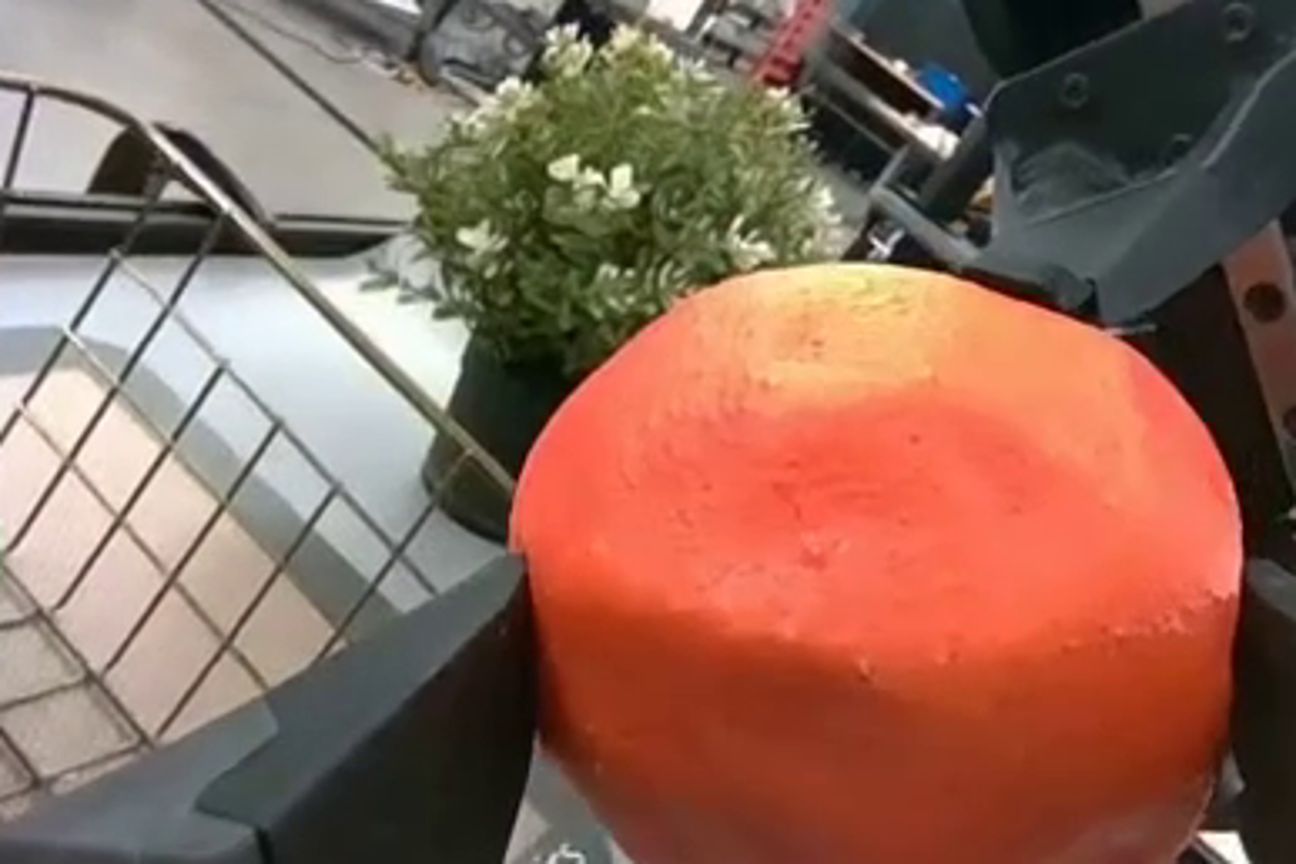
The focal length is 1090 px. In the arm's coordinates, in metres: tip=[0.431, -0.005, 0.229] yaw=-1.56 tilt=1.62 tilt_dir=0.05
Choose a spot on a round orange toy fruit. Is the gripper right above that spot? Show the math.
Round orange toy fruit: at (872, 611)
Spot straight below the gripper: (883, 608)
Offset right in the picture ≈ -0.009 m
Offset up in the picture ≈ -0.023 m
Picture right, in the arm's axes = (cos(yaw), sin(yaw)) = (cos(-1.56), sin(-1.56)) = (0.011, -1.000)
Picture up, in the arm's axes = (-sin(yaw), cos(yaw)) = (1.000, 0.011)
Move = offset right × picture right + offset up × picture up = -0.009 × (0.011, -1.000) + (-0.023) × (1.000, 0.011) = (-0.023, 0.009) m
Target = tip + move = (0.431, -0.005) + (-0.023, 0.009) = (0.408, 0.004) m
Length of the move = √((-0.023)² + 0.009²) = 0.025 m
Lined up (within 0.02 m)? 0.025 ≥ 0.02, so no
